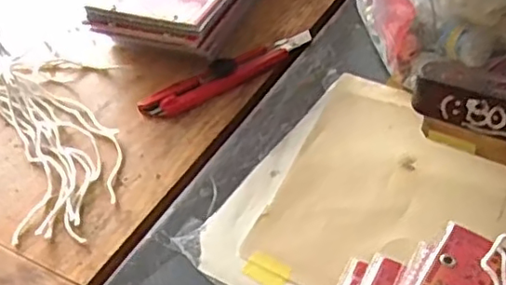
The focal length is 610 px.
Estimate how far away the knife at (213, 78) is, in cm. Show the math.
Edge pixels: (143, 115), (310, 31)
Physical size across the line of sight ≈ 15.9 cm
Apparent size = √((310 − 143)² + (115 − 31)²) = 187 px
Distance from the camera = focal length × physical size / apparent size = 610 × 15.9 / 187 = 51.9 cm
